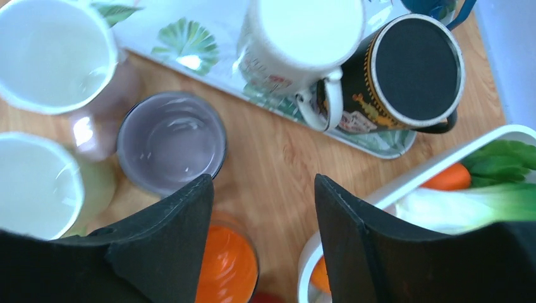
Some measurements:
<question>Counting objects from the left edge of the photo, would the mug at pixel (x=69, y=76) be counted before the dark handle at pixel (x=445, y=129)?
a) no
b) yes</question>
<answer>b)</answer>
<question>If a robot told to pick up whichever of the dark handle at pixel (x=445, y=129) or the mug at pixel (x=69, y=76) is on the left grabbed the wrong one, which did it grab?
a) the mug
b) the dark handle</question>
<answer>b)</answer>
<question>Would cropping away the left half of this picture keep the part of the leaf-print tray at pixel (x=181, y=33) in view?
a) yes
b) no</question>
<answer>b)</answer>
